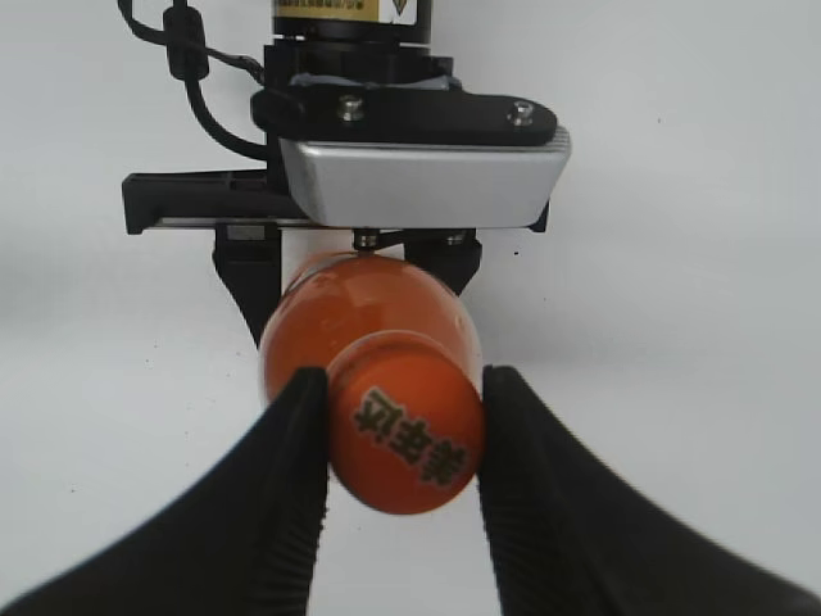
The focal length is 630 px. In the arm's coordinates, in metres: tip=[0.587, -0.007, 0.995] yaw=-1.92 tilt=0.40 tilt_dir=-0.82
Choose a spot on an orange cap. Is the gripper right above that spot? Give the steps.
Orange cap: pixel (404, 440)
Going straight down, the gripper lands at: (407, 417)
Gap right in the image ≈ -0.003 m
Gap up in the image ≈ 0.000 m
Image right, in the arm's axes = (cos(yaw), sin(yaw)) = (cos(-1.92), sin(-1.92)) = (-0.342, -0.940)
Image up, in the arm's axes = (-sin(yaw), cos(yaw)) = (0.940, -0.342)
Move = gap right × image right + gap up × image up = -0.003 × (-0.342, -0.940) + 0.000 × (0.940, -0.342) = (0.001, 0.003) m
New position = tip + move = (0.587, -0.007) + (0.001, 0.003) = (0.588, -0.004) m
Distance to move = √(0.001² + 0.003²) = 0.003 m
Lined up (within 0.02 m)? 0.003 < 0.02, so yes
